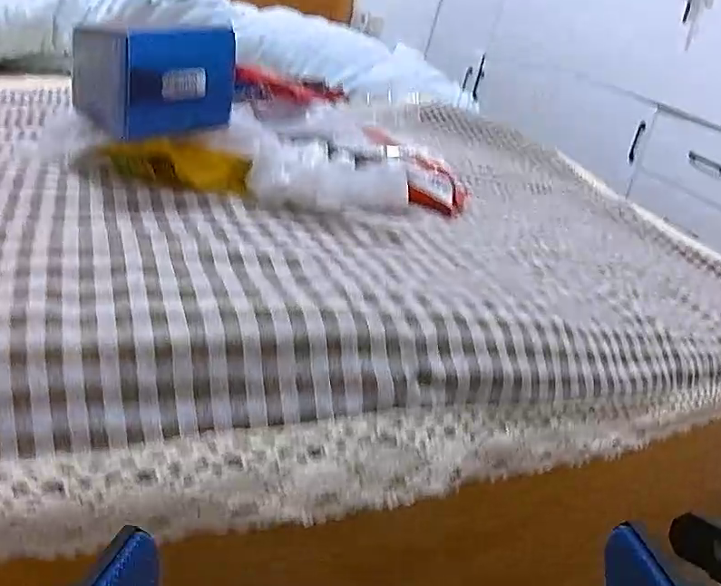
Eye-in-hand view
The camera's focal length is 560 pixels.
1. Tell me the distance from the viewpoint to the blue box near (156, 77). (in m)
0.25 m
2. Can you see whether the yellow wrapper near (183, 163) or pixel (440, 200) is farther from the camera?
pixel (440, 200)
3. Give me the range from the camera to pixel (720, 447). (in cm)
40 cm
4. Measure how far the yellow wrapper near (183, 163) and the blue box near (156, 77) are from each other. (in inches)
2 in
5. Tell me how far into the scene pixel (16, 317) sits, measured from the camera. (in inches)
6 in
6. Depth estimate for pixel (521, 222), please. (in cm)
50 cm
